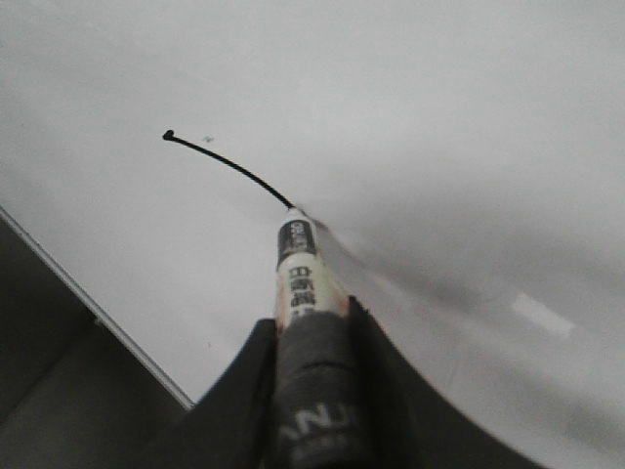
**Question:** distance from camera to pixel <161, 283>? Roughly is fine.
**Answer:** 0.32 m

**Question:** Nearer to camera: pixel <597, 240>, or pixel <238, 414>?
**Answer:** pixel <238, 414>

**Question:** If you measured from the camera, would pixel <344, 333> or pixel <559, 97> be closer?
**Answer:** pixel <344, 333>

**Question:** At what distance from the camera does pixel <141, 134> appear? Roughly is fine.
**Answer:** 0.26 m

**Question:** Can you measure pixel <161, 283> to pixel <559, 97>? Roughly is fine.
**Answer:** 0.27 m

**Question:** Camera distance of pixel <162, 286>? Roughly is fine.
**Answer:** 0.32 m

